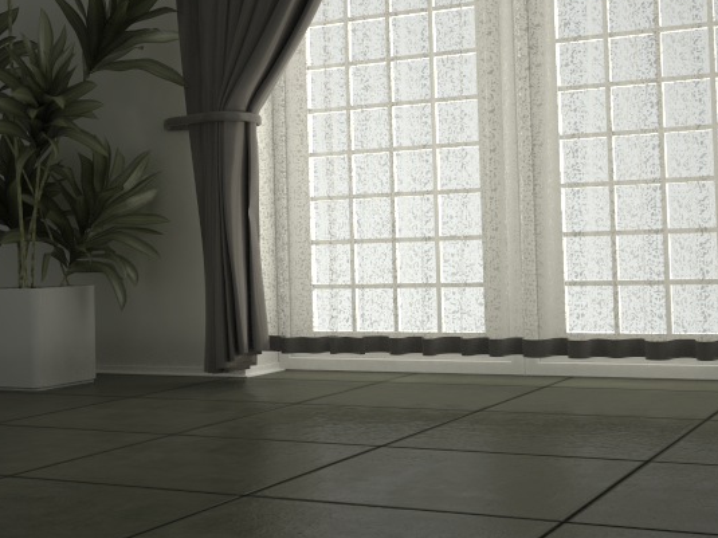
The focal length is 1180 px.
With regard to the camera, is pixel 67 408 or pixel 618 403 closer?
pixel 618 403

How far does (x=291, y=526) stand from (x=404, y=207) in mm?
2152

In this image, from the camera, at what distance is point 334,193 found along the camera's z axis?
13.6 feet

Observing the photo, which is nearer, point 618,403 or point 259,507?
point 259,507

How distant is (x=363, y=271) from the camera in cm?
406

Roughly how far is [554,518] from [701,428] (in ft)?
3.39

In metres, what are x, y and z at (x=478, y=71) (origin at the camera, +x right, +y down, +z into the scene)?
(0.40, -0.66, 3.92)

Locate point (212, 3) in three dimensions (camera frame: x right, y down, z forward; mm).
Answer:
(-517, -938, 4133)

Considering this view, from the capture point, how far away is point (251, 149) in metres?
4.09

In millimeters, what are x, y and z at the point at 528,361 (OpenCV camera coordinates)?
(589, 321, 4161)

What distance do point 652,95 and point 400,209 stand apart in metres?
0.92

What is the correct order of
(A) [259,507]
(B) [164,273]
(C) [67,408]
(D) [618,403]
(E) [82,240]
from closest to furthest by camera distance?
(A) [259,507] → (D) [618,403] → (C) [67,408] → (E) [82,240] → (B) [164,273]

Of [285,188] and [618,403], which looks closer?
[618,403]

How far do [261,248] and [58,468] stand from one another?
1.86m

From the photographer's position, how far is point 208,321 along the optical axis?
420cm

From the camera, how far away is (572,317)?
147 inches

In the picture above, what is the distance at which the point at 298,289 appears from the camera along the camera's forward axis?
166 inches

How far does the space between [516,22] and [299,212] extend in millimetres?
1024

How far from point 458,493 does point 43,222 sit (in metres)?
2.62

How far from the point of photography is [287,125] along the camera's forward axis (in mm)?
4199

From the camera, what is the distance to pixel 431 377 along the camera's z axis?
4.19 meters

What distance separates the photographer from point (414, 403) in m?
3.52

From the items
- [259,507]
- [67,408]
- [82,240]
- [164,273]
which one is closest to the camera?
[259,507]
